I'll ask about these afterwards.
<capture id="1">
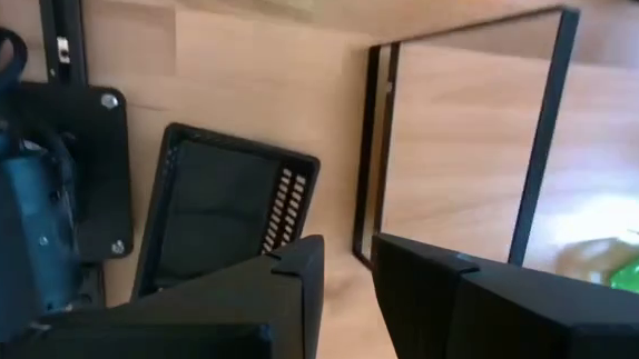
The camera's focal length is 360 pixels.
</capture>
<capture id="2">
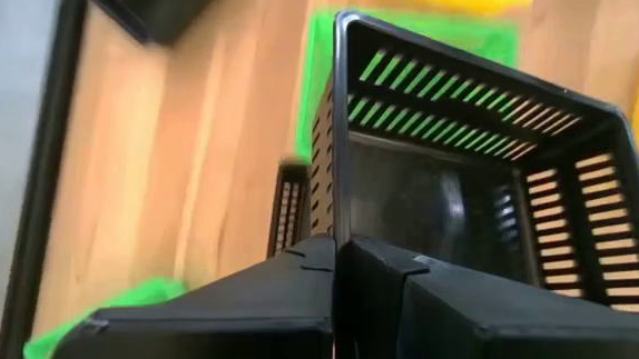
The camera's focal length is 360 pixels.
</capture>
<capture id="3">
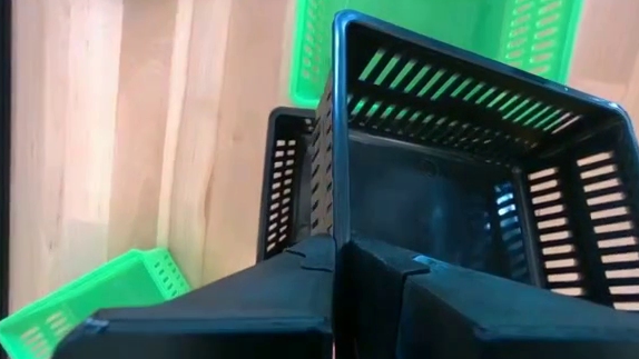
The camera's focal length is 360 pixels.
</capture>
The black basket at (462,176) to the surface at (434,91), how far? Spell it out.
six centimetres

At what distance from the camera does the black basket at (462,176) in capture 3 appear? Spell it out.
twenty-two centimetres

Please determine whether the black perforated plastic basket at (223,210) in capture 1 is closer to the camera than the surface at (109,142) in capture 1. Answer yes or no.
no

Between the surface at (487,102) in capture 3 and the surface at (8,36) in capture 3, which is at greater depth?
the surface at (8,36) in capture 3

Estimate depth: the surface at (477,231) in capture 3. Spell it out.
twenty-one centimetres

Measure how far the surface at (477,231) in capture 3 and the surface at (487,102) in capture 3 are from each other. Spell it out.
seven centimetres

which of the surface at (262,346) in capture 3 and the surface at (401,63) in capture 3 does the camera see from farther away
the surface at (401,63) in capture 3

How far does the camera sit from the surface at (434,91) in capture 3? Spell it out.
eighteen centimetres

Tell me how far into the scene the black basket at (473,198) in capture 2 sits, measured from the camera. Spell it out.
twenty-one centimetres

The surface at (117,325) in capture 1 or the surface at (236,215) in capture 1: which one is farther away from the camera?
the surface at (236,215) in capture 1

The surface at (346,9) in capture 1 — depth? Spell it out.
thirty-one centimetres

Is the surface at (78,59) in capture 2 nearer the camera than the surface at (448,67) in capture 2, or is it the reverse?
the surface at (448,67) in capture 2

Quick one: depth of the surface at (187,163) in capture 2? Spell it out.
thirty-nine centimetres

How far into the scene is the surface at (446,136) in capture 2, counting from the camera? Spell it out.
twenty-one centimetres

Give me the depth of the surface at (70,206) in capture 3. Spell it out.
thirty-three centimetres

